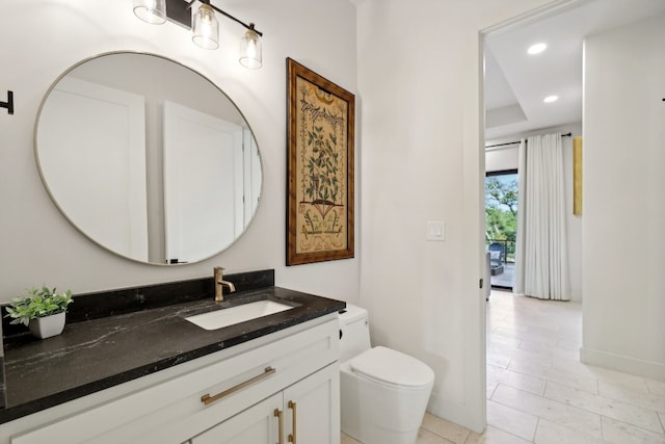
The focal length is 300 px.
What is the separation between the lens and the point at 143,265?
125cm

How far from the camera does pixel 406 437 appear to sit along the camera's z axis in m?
1.55

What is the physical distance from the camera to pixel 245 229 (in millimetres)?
1591

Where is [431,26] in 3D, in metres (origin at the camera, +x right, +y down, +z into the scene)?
(0.65, -1.27, 1.95)

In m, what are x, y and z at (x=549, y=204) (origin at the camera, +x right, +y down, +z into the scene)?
(3.46, -0.28, 4.79)

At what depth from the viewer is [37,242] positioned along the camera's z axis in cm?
101

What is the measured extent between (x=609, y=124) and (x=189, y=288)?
3.41 metres

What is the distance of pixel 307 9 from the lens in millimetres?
1946

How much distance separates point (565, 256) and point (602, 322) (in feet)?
8.25

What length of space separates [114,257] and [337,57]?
6.15ft

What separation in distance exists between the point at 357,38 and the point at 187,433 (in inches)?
102

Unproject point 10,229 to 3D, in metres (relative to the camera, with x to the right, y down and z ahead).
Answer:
(-1.04, 0.02, 0.96)

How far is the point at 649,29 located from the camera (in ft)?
7.93

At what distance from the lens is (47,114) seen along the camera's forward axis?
103 cm

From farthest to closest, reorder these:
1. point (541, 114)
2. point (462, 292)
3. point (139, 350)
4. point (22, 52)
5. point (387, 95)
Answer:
point (541, 114), point (387, 95), point (462, 292), point (22, 52), point (139, 350)

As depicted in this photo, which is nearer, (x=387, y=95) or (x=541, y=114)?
(x=387, y=95)

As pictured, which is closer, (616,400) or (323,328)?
(323,328)

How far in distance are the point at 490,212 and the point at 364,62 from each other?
456cm

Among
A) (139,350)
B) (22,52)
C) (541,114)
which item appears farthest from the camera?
(541,114)

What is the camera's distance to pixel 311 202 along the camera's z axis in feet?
6.40

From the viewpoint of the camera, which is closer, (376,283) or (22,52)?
(22,52)

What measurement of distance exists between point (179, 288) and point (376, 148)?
161 centimetres

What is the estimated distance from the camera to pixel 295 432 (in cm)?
110
